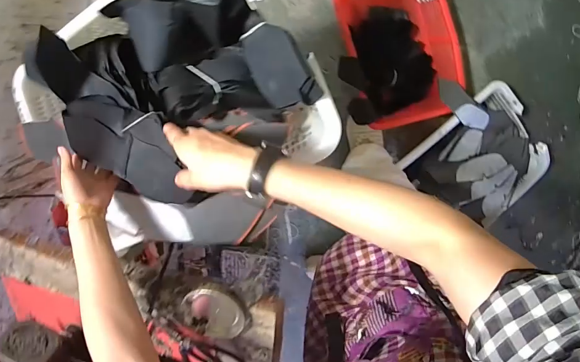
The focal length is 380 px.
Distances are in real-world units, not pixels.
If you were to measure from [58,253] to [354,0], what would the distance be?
2.997 ft

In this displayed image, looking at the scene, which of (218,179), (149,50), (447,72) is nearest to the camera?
(218,179)

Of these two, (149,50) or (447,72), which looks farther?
(447,72)

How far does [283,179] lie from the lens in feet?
1.141

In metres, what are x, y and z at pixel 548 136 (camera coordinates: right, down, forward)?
(0.881, -0.112, 1.070)

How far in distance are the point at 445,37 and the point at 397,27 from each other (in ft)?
0.485

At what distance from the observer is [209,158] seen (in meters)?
0.378

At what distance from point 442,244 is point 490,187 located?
0.837 m

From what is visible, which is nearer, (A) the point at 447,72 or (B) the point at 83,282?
(B) the point at 83,282

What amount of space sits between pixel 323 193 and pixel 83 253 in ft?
0.953

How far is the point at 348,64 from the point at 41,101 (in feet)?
2.390

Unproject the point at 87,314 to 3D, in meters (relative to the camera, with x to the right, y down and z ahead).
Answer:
(-0.221, 0.158, 0.362)

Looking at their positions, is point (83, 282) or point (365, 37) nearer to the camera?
point (83, 282)

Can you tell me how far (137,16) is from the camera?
0.456 m

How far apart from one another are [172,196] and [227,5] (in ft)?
0.847

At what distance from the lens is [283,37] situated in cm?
43.9

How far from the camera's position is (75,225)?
1.377 feet

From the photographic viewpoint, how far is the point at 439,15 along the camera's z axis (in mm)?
872

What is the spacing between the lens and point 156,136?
458 mm

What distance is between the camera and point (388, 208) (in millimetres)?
324

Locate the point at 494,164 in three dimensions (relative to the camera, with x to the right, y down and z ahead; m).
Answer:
(0.598, -0.028, 0.997)

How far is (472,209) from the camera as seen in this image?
1.036 m

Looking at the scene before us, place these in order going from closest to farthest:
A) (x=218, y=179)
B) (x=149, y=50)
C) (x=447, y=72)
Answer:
(x=218, y=179) → (x=149, y=50) → (x=447, y=72)
